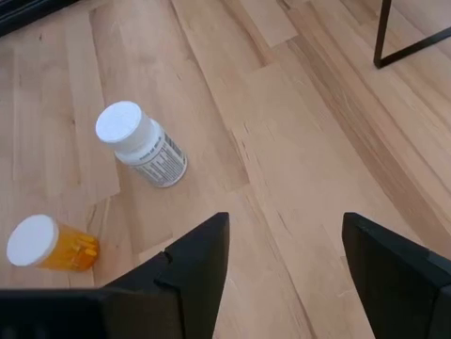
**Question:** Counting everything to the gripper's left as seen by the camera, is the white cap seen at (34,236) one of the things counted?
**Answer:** yes

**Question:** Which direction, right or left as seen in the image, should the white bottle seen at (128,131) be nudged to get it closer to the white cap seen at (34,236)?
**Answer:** left

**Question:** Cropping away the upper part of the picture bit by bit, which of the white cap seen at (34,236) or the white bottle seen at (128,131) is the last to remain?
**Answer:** the white cap

